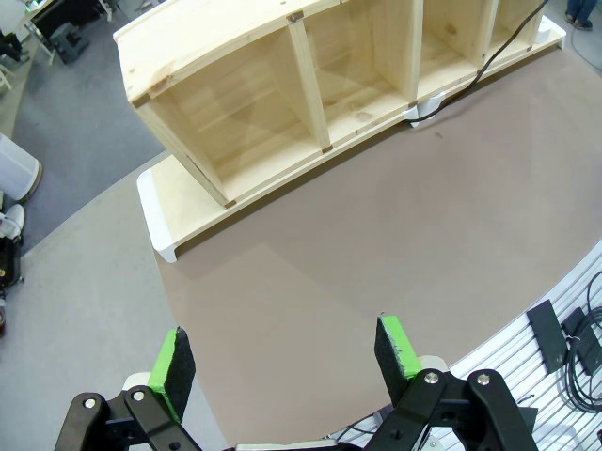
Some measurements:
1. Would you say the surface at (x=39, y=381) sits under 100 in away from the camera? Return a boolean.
true
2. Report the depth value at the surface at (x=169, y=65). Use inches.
about 12.8 in
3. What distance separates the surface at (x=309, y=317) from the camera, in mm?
about 536 mm
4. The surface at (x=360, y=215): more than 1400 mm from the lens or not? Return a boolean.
false
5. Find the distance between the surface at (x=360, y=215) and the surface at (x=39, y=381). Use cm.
about 212.4 cm
